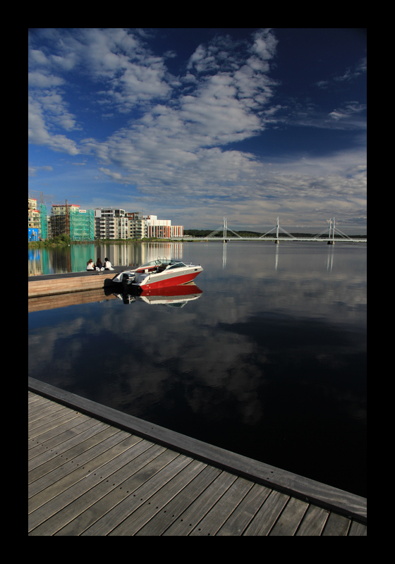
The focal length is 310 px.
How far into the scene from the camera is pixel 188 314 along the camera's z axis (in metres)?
14.2

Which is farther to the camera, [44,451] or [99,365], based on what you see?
[99,365]

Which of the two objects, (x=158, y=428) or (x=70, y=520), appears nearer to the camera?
(x=70, y=520)

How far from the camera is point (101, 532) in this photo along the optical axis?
2.27 meters

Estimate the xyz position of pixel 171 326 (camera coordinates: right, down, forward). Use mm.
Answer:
(-1041, 1762, 12078)

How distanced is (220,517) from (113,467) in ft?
3.79

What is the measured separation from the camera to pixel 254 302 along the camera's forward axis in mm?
16859

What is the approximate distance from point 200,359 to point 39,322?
744 cm

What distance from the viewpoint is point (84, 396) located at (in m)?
6.37

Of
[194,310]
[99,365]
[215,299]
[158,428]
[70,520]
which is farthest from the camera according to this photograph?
[215,299]

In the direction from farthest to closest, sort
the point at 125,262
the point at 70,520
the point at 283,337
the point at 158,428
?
the point at 125,262, the point at 283,337, the point at 158,428, the point at 70,520

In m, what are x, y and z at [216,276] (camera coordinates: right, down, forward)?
(1.75, -0.56, 28.72)

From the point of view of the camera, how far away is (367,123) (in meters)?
0.93

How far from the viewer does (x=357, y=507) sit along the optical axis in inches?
98.4

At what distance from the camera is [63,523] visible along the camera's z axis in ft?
7.73

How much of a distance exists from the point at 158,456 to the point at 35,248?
71.1 meters

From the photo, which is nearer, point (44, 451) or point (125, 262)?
point (44, 451)

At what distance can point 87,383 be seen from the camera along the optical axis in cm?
694

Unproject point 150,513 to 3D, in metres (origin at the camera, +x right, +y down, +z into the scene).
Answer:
(-0.38, 1.86, 2.46)

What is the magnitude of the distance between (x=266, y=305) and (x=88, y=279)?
1102cm

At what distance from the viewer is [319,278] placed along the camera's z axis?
27672 millimetres

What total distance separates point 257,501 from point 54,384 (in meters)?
5.65

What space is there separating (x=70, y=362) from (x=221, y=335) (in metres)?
5.03
